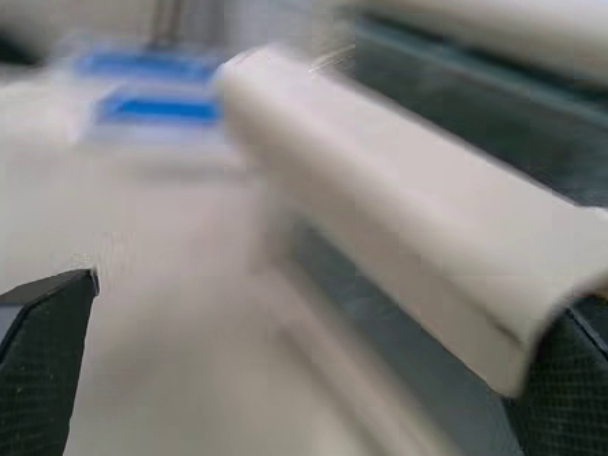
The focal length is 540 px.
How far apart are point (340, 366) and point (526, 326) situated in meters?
0.18

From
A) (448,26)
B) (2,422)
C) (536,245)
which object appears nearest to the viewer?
(2,422)

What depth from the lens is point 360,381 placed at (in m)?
0.24

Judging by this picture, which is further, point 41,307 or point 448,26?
point 448,26

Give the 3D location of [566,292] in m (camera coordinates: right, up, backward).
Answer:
(0.037, -0.009, -0.078)

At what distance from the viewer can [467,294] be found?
87mm

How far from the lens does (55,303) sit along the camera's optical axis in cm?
7.9

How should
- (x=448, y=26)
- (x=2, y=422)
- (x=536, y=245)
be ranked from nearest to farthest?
(x=2, y=422) → (x=536, y=245) → (x=448, y=26)

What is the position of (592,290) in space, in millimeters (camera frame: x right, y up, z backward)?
(41, -9, -80)

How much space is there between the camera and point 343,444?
0.833ft

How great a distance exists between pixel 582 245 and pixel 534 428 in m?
0.03

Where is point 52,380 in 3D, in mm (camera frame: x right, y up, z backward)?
(-37, -22, -75)

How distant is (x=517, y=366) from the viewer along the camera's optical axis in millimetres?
81

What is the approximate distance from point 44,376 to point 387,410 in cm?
18.3

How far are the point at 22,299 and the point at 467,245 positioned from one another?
0.07m

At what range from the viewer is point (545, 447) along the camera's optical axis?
0.08 m

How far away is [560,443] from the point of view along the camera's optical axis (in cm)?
7.5

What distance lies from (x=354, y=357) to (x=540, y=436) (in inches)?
7.15

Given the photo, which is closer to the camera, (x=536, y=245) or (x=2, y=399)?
(x=2, y=399)

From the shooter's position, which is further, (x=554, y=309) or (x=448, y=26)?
(x=448, y=26)

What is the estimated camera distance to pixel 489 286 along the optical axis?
0.08 meters

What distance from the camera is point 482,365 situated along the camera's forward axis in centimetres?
8.7

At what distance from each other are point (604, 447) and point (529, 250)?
29mm
